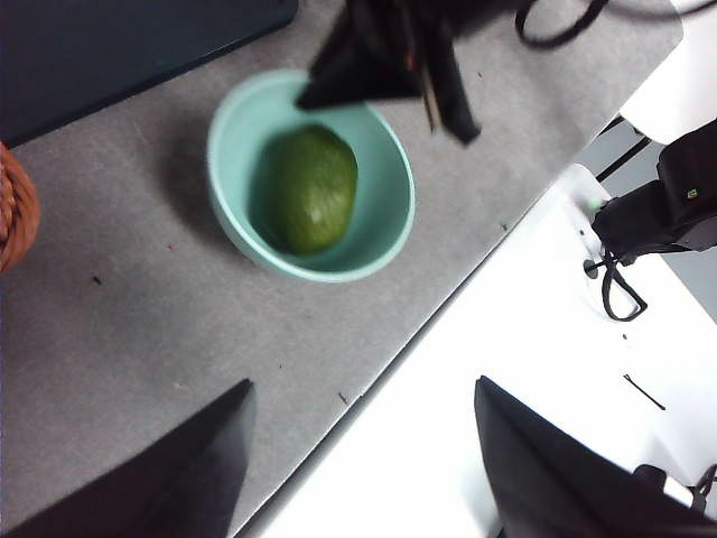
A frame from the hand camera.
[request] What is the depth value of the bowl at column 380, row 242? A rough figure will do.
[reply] approx. 32 cm
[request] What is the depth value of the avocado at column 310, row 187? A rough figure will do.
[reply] approx. 30 cm
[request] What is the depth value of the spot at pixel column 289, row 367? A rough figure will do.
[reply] approx. 31 cm
